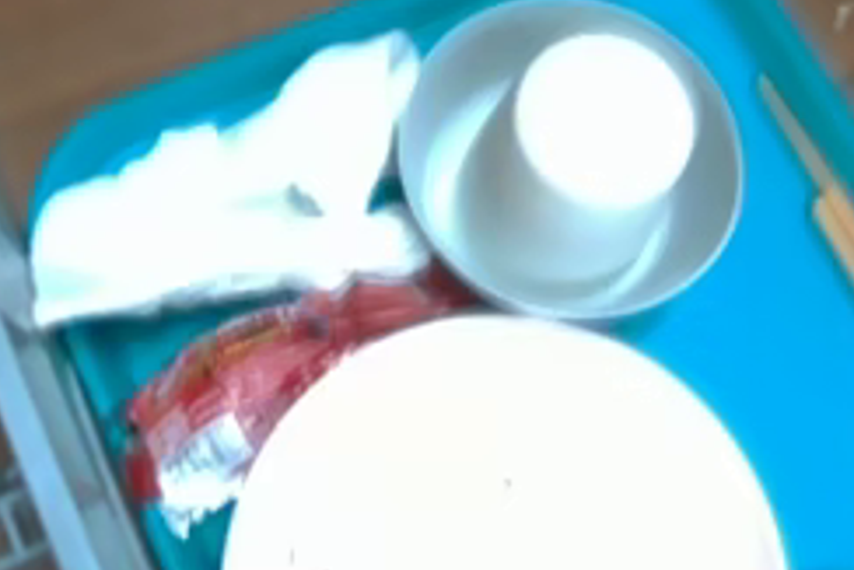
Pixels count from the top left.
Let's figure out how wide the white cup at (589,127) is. About 2.4 inches
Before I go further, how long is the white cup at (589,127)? About 3.3 inches
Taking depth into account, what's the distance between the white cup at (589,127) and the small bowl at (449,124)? About 2.6 inches
